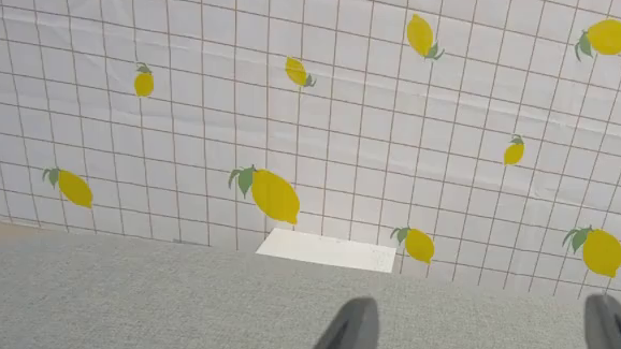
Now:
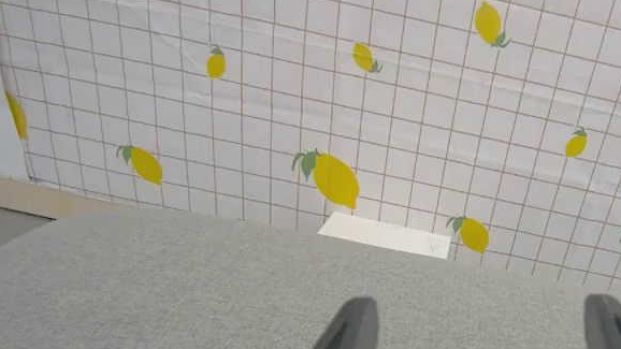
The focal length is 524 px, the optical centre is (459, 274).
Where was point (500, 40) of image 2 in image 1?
[433, 52]
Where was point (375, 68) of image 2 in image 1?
[309, 82]
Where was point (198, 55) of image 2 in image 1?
[124, 73]
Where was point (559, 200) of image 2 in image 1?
[500, 207]
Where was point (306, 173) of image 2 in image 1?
[244, 190]
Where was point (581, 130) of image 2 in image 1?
[518, 138]
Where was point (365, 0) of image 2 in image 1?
[295, 15]
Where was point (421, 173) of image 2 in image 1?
[362, 186]
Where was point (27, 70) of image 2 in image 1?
out of view
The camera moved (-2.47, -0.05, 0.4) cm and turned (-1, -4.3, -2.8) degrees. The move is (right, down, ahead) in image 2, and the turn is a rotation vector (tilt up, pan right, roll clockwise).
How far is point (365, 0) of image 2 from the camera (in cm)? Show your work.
Match in image 1: (295, 15)
Lens distortion: small
With the camera's turn undone = (295, 15) rotated by (1, 4.3, 2.8) degrees = (349, 2)
Disparity in x = 349 - 365 = -16 px
Pixels from centre = 349 - 459 = -110 px
Depth = (focal length * move right - pixels from centre * move ahead) / disparity = (524 * (-2.47) - (-110) * 0.4) / (-16) = (-1294.28 - (-44)) / (-16) = -1250.28 / (-16) = 78.1 cm
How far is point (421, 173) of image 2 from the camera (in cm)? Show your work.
Match in image 1: (362, 186)
Lens distortion: small
With the camera's turn undone = (362, 186) rotated by (1, 4.3, 2.8) degrees = (407, 174)
Disparity in x = 407 - 421 = -14 px
Pixels from centre = 407 - 459 = -52 px
Depth = (focal length * move right - pixels from centre * move ahead) / disparity = (524 * (-2.47) - (-52) * 0.4) / (-14) = (-1294.28 - (-20.8)) / (-14) = -1273.48 / (-14) = 91.0 cm
